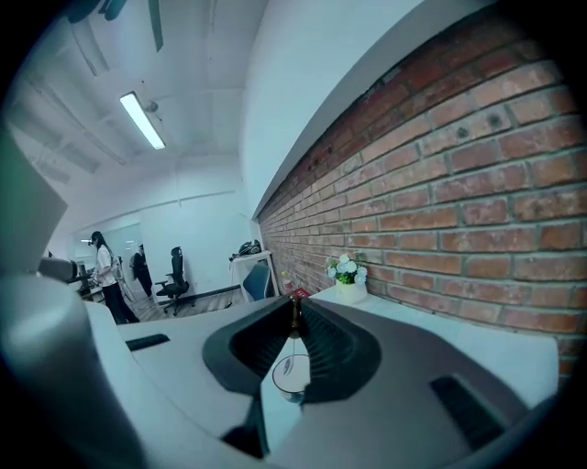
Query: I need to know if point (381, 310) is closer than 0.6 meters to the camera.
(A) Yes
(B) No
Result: (A)
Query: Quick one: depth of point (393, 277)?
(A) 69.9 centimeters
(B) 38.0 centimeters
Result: (B)
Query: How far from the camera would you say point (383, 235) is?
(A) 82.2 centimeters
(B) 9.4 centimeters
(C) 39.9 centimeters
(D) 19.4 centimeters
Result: (C)
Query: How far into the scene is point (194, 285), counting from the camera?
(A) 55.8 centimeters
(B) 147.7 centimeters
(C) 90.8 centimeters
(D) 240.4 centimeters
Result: (D)
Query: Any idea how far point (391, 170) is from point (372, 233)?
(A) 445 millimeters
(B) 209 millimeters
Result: (B)
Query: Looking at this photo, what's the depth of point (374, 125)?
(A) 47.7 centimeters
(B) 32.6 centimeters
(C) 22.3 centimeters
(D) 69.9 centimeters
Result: (B)
